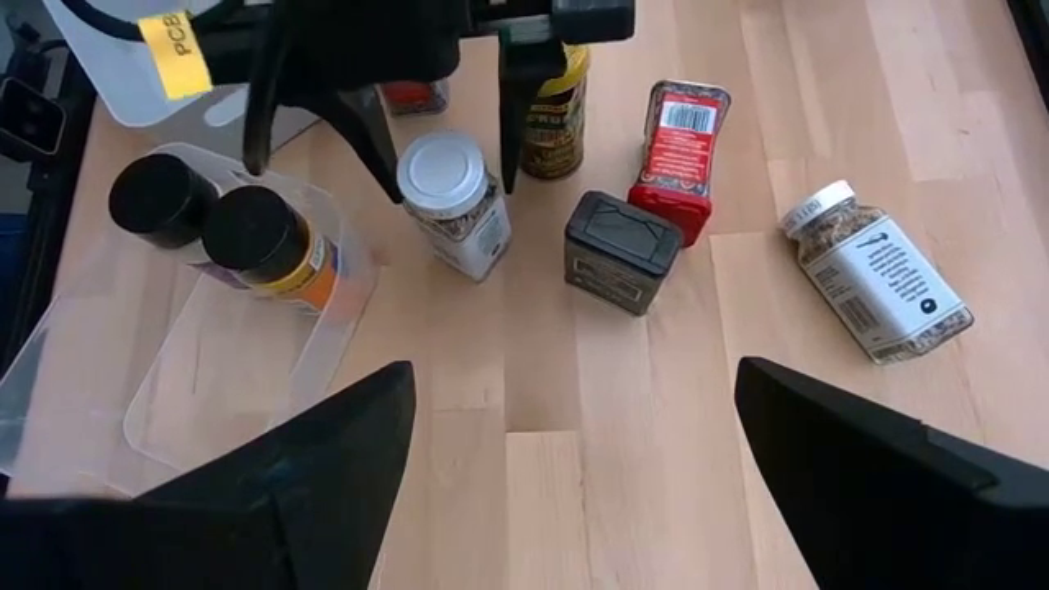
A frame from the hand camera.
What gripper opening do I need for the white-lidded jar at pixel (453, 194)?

approximately 4.7 cm

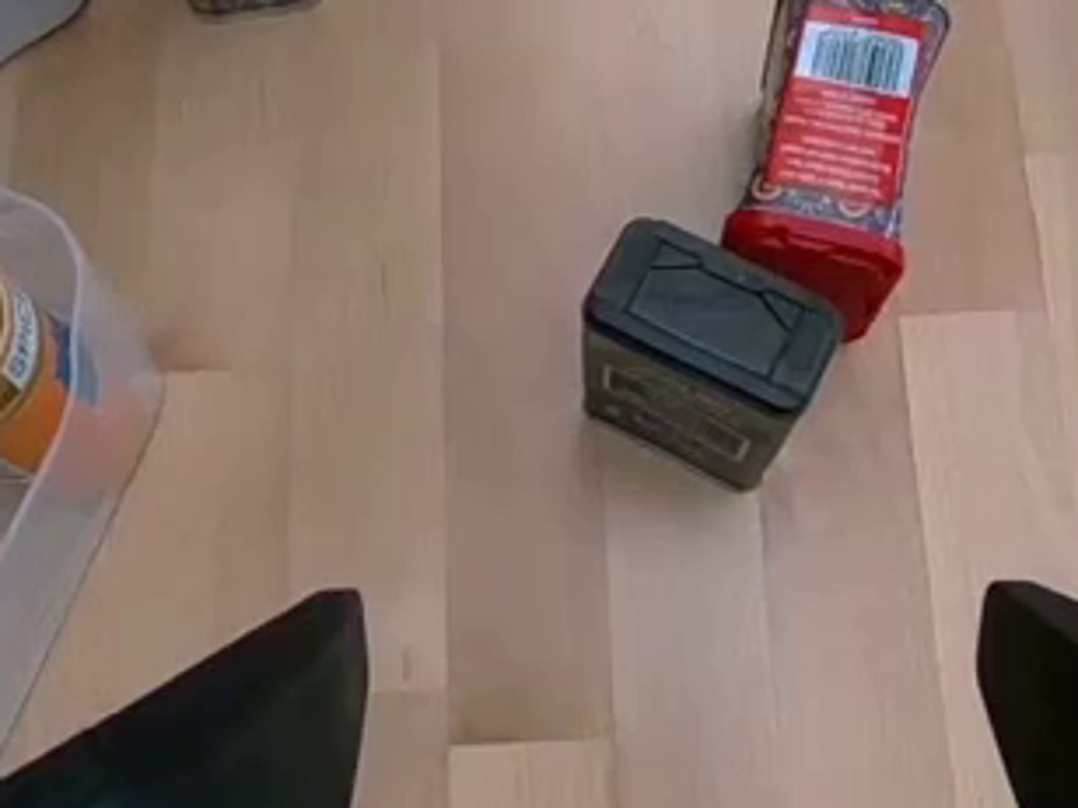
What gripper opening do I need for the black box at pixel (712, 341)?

approximately 5.7 cm

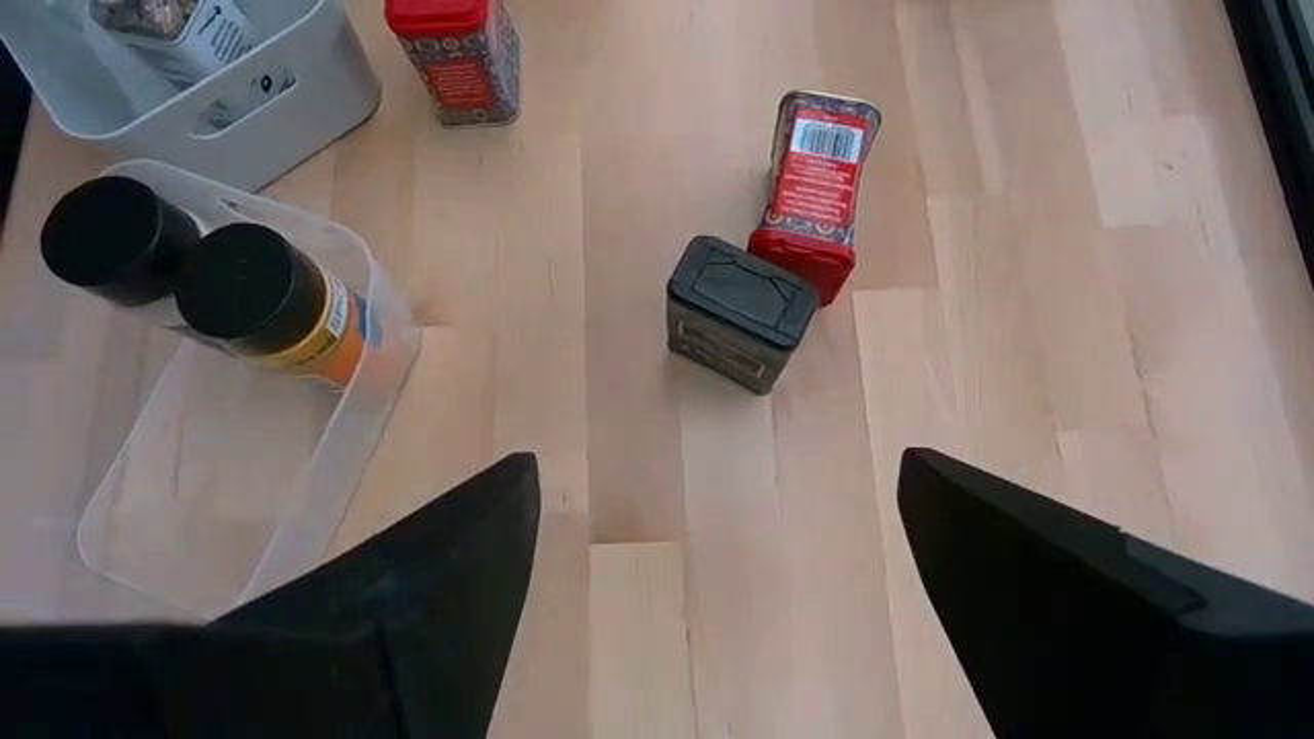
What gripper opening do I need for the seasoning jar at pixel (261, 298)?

approximately 4.2 cm

